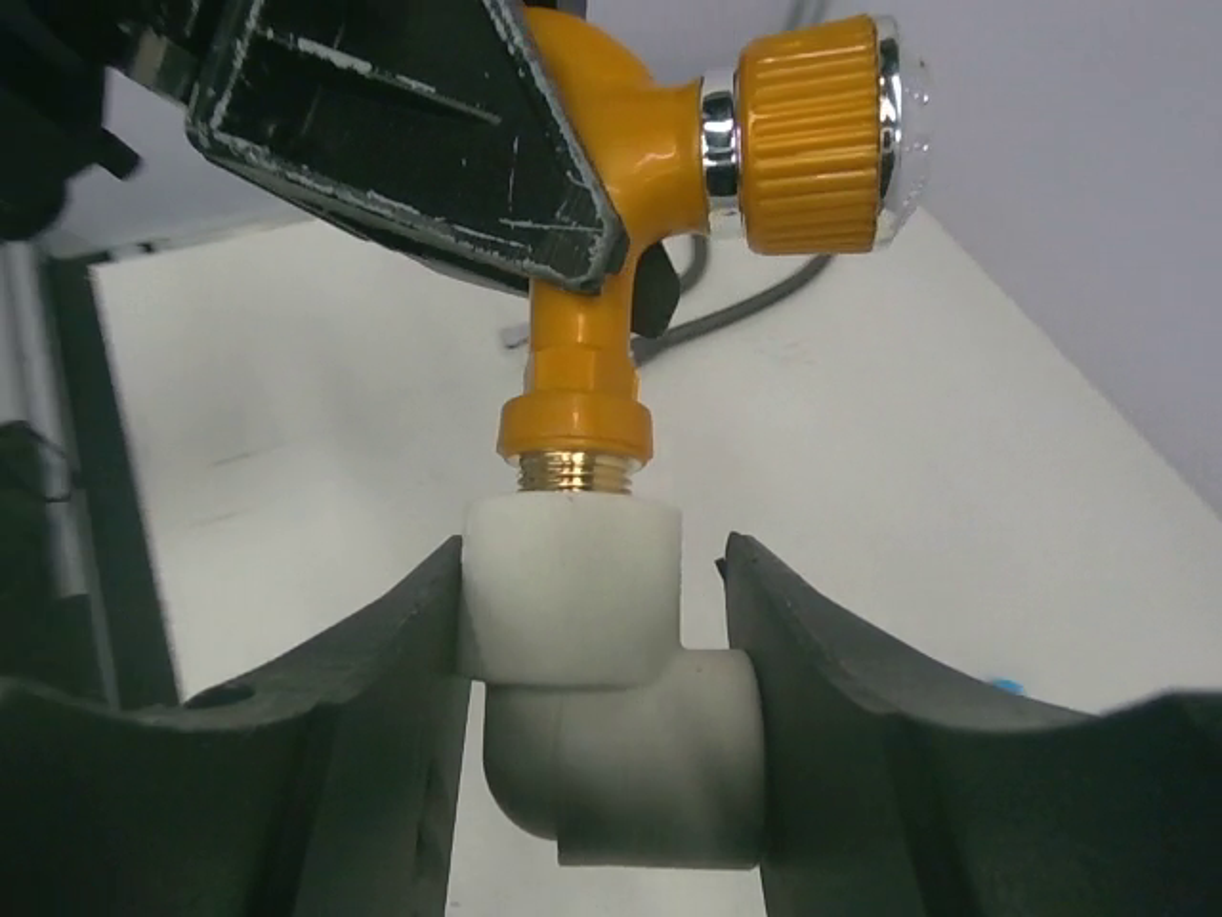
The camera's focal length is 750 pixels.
Question: What width must the gripper clear to close on the white elbow fitting near <621, 734>? A rough figure will do. Write numbers in words.
Answer: Forty-one millimetres

Question: Please estimate how far the white elbow fitting near <621, 734> lies from the silver fitting near <718, 90>. A rough figure will do. Write numbers in words.
Answer: One hundred two millimetres

